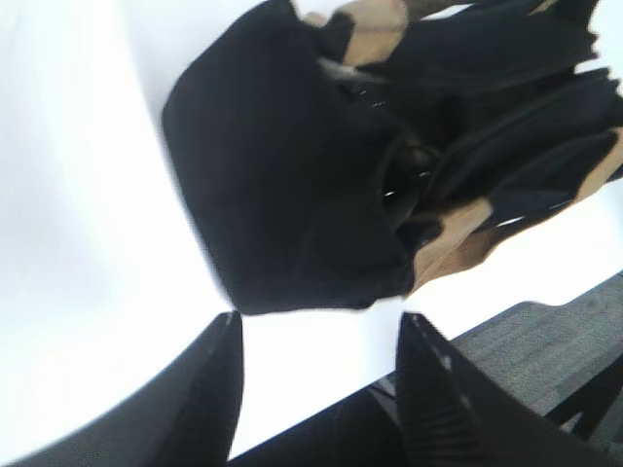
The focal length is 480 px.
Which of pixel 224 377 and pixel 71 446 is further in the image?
pixel 224 377

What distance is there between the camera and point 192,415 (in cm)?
7.4

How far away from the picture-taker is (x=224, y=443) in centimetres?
10.0

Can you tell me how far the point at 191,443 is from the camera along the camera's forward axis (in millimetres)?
74

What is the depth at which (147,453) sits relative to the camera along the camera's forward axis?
63 mm

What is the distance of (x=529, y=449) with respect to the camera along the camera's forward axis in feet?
0.219

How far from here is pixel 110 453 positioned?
62 millimetres

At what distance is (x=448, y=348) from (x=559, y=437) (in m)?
0.030

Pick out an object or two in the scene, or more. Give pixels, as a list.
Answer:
- zipper (395, 181)

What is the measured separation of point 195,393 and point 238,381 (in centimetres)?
3.2

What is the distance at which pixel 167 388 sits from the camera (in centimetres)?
8.1

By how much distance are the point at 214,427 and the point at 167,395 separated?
0.017 meters

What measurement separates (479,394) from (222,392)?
4.8 centimetres

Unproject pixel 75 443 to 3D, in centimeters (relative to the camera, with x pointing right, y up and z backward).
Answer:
(-3.2, -3.0, -6.5)

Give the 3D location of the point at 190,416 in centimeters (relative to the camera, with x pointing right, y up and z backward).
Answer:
(-1.9, -3.0, -7.4)

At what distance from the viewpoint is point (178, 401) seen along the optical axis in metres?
0.077
